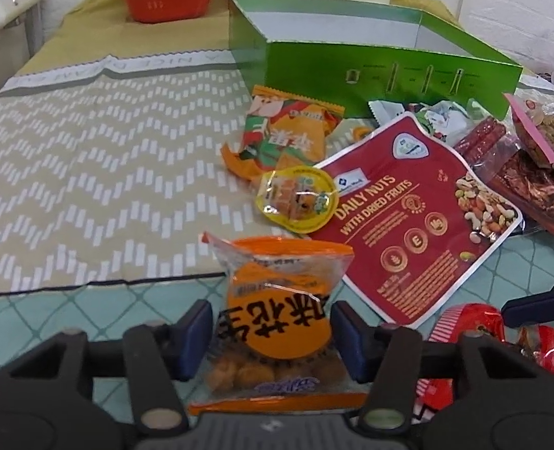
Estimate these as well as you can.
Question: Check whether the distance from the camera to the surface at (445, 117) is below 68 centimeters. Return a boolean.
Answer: true

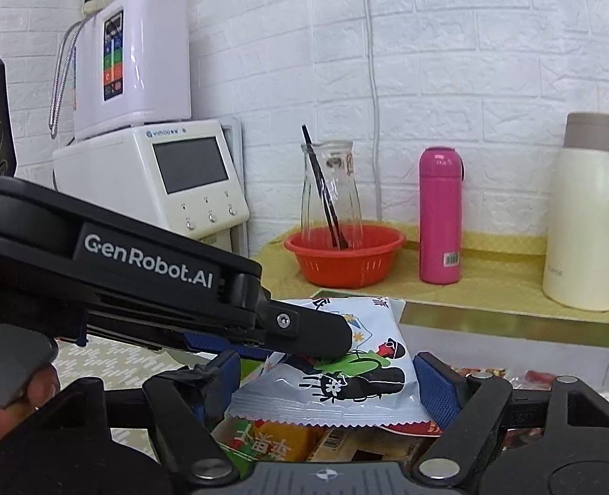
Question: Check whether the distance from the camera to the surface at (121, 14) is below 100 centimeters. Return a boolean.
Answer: true

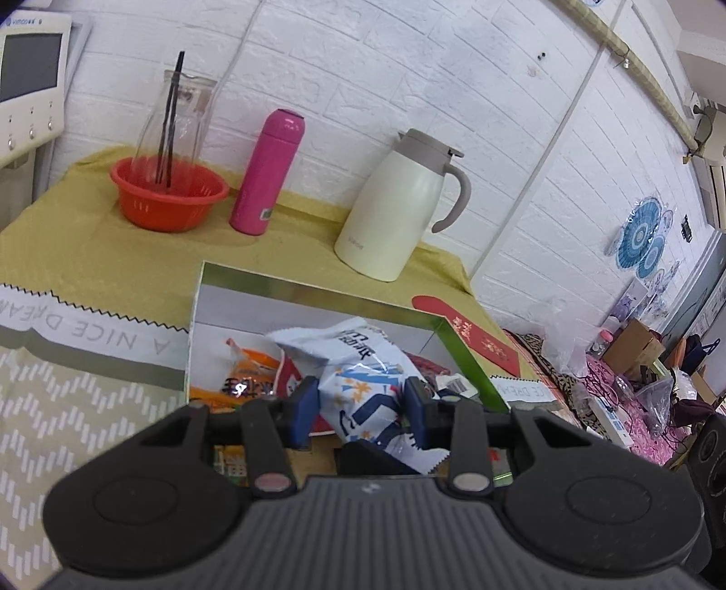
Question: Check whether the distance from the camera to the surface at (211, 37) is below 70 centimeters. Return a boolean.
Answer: true

